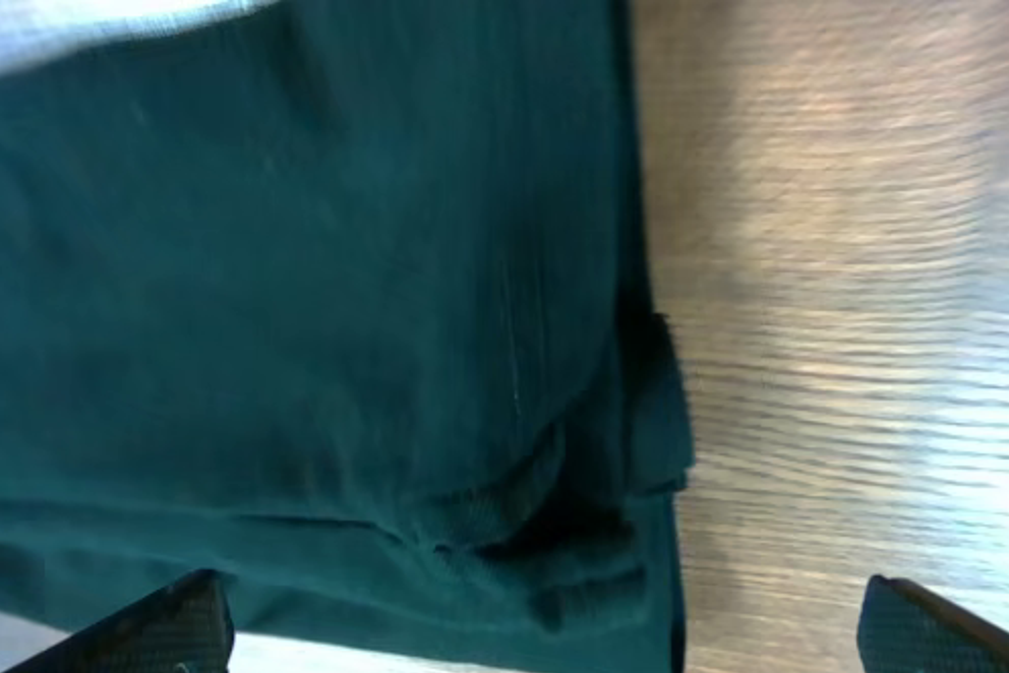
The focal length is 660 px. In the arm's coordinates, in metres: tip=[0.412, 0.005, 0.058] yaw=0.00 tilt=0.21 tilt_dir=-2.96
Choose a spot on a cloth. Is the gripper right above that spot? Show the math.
Cloth: pixel (295, 369)
Going straight down, the gripper lands at: (616, 398)
Gap right in the picture ≈ -0.087 m
Gap up in the picture ≈ -0.006 m (measured parallel to the ground, though from here the point appears above the landing spot)
Picture right, in the arm's axes = (cos(yaw), sin(yaw)) = (cos(0.00), sin(0.00)) = (1.000, 0.000)
Picture up, in the arm's axes = (-sin(yaw), cos(yaw)) = (0.000, 1.000)
Move = gap right · picture right + gap up · picture up = -0.087 · (1.000, 0.000) + (-0.006) · (0.000, 1.000) = (-0.087, -0.006) m
New position = tip + move = (0.412, 0.005) + (-0.087, -0.006) = (0.325, -0.001) m
Distance to move = √((-0.087)² + (-0.006)²) = 0.087 m
Lined up (within 0.02 m)? 0.087 ≥ 0.02, so no
